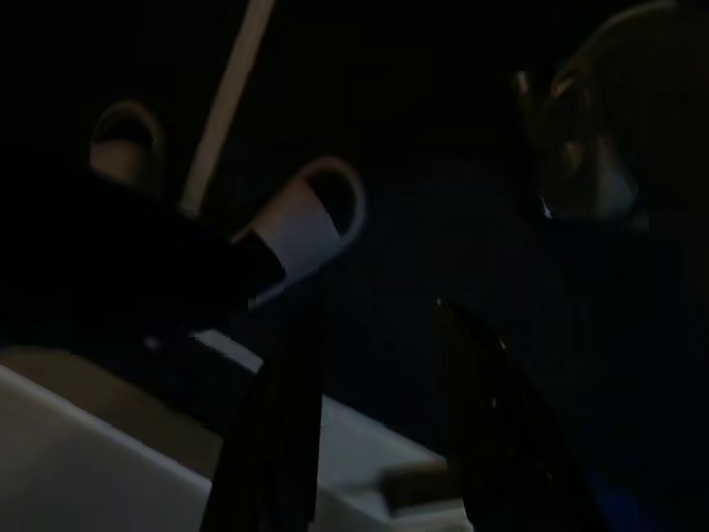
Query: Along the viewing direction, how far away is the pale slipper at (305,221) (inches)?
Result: About 21.5 inches.
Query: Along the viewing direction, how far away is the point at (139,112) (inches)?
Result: About 22.8 inches.
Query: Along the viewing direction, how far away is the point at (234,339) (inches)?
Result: About 26.5 inches.
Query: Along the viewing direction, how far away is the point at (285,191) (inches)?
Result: About 22.3 inches.
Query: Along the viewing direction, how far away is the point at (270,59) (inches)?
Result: About 22.9 inches.
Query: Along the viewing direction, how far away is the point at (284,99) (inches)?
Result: About 23.1 inches.
